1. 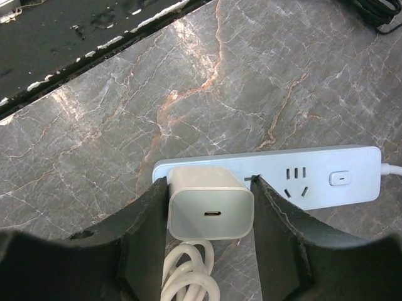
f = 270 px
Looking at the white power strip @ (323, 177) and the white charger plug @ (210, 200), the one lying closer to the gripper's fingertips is the white charger plug.
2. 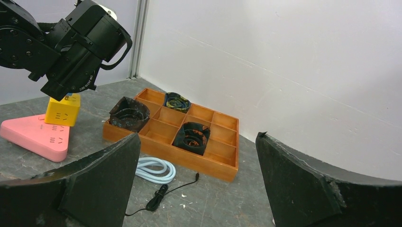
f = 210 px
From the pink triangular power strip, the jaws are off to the right as seen in the photo.
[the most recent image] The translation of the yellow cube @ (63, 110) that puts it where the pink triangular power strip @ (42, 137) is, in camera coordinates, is 2.1 cm left, 5.7 cm down and 3.4 cm back.
